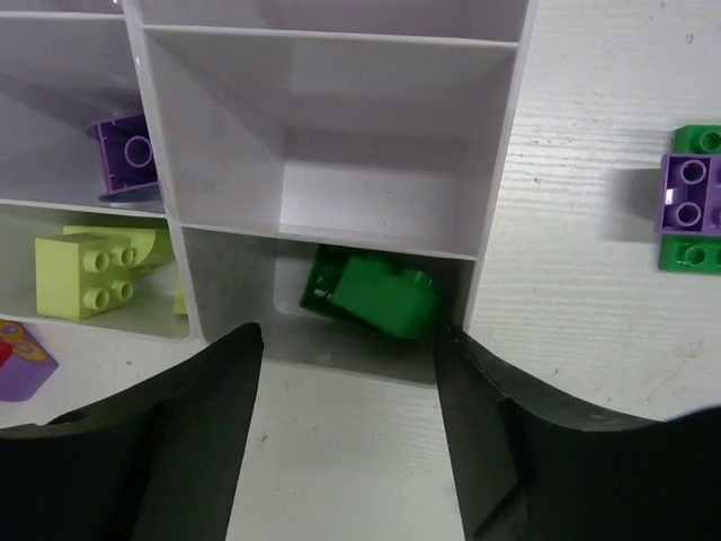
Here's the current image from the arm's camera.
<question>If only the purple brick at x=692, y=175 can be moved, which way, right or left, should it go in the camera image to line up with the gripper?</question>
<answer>Left.</answer>
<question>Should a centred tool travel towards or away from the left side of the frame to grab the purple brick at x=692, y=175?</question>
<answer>Away from.</answer>
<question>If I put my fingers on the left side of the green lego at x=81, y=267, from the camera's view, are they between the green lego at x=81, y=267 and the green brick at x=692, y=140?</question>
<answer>No.</answer>
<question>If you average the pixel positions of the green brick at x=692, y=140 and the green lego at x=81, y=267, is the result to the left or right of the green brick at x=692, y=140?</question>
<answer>Left.</answer>
